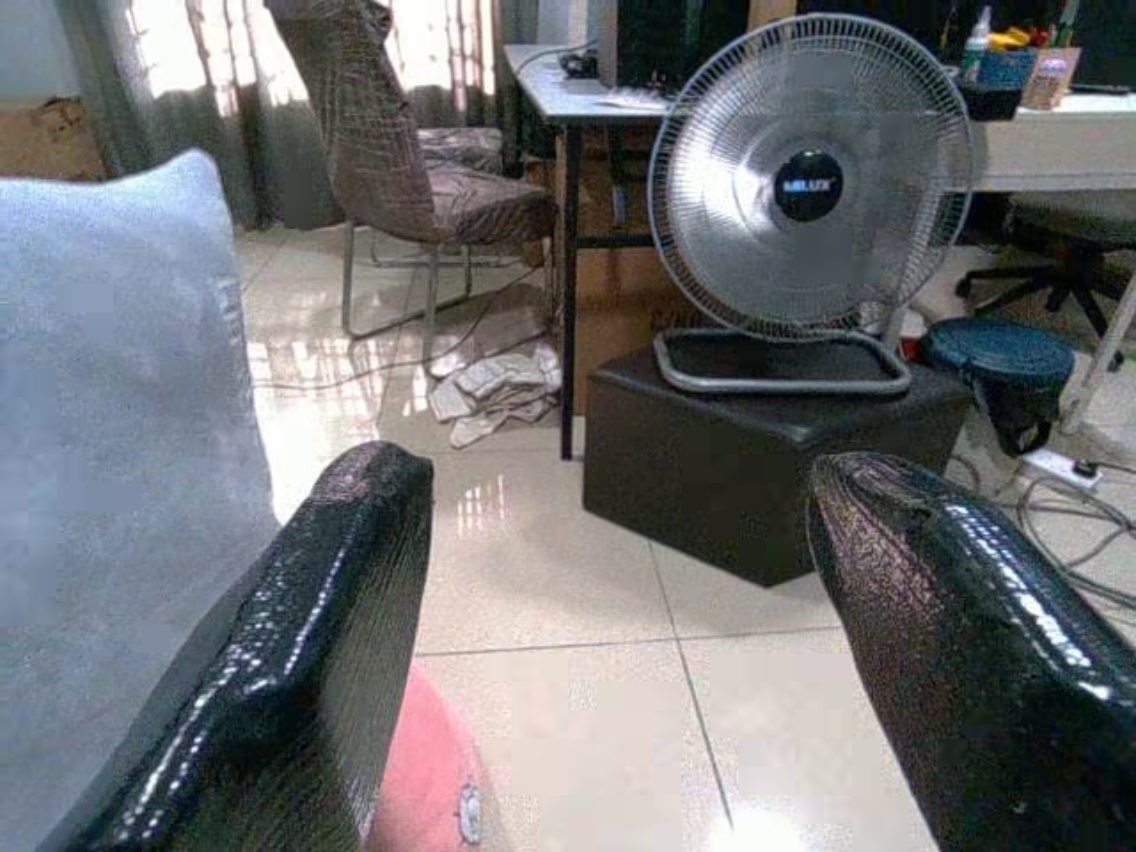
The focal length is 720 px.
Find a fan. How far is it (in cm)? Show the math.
Pixel: (813, 151)
Opposite edges: (649, 201), (965, 206)
Apparent size = √((965 - 649)² + (206 - 201)²) = 316 px
Physical size ≈ 41.8 cm
Depth = focal length · physical size / apparent size = 720 · 41.8 / 316 = 95.2 cm
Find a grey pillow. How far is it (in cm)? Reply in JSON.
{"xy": [135, 492], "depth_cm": 28.3}
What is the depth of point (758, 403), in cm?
101.8
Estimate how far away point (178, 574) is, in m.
0.306
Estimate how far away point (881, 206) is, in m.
0.951
